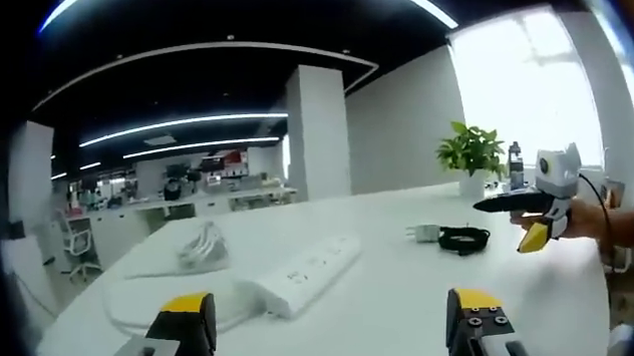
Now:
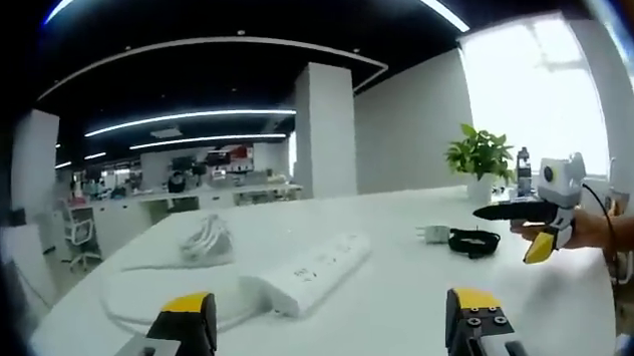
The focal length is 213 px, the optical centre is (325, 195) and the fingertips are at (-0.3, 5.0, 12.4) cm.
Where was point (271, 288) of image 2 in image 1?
[265, 291]
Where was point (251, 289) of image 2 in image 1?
[246, 293]
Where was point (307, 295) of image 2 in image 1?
[299, 297]
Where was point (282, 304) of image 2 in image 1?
[274, 305]
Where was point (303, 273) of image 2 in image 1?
[295, 276]
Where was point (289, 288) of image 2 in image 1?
[282, 291]
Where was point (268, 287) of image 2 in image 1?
[262, 290]
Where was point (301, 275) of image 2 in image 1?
[294, 278]
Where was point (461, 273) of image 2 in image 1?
[452, 271]
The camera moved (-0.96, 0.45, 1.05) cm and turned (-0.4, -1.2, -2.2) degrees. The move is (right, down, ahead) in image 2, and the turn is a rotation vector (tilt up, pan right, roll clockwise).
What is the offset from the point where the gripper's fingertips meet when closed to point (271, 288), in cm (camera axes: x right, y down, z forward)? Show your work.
Same point in image 1: (265, 291)
Lens distortion: small
Without the rotation = (265, 291) rotated by (0.4, 1.2, 2.2) degrees = (266, 286)
Shift in x = 266 - 271 = -5 px, too small to triangulate
Estimated depth ~ 19.2 cm
Right of the camera ~ -5.4 cm
Down from the camera ~ 9.2 cm
Offset = (right, down, depth) - fingertips = (-5.4, 9.2, 19.2) - (-0.3, 5.0, 12.4) = (-5.1, 4.2, 6.8) cm
Would closing now pinch that exact spot? no
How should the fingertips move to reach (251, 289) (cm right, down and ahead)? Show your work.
Same point in image 1: (246, 293)
Lens distortion: too large to triangulate
Estimated depth ~ 20.7 cm
Right of the camera ~ -8.2 cm
Down from the camera ~ 10.3 cm
Offset = (right, down, depth) - fingertips = (-8.2, 10.3, 20.7) - (-0.3, 5.0, 12.4) = (-7.9, 5.3, 8.3) cm
Would closing now pinch that exact spot? no
